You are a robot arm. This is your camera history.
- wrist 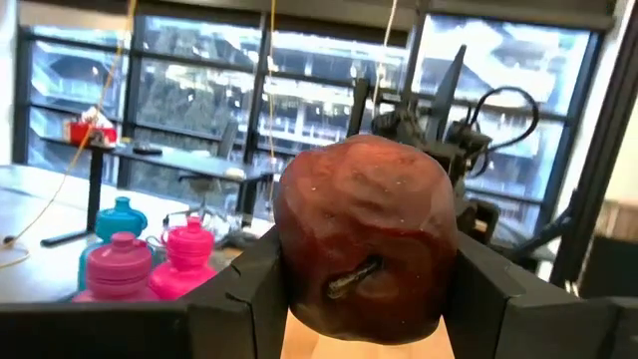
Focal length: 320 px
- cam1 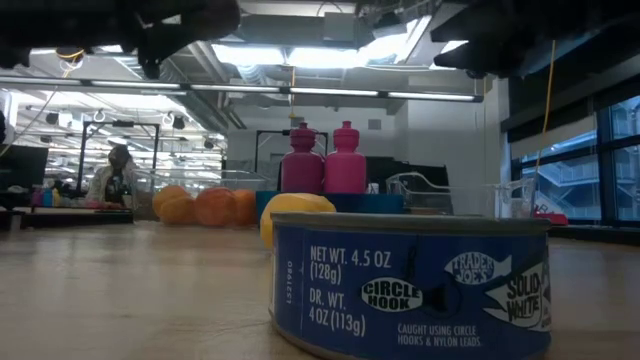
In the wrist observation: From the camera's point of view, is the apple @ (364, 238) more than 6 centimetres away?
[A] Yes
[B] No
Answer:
A
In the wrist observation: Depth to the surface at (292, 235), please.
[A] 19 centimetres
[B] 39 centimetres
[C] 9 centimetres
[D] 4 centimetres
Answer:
C
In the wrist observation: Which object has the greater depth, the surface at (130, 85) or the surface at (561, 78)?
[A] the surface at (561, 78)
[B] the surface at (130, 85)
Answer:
B
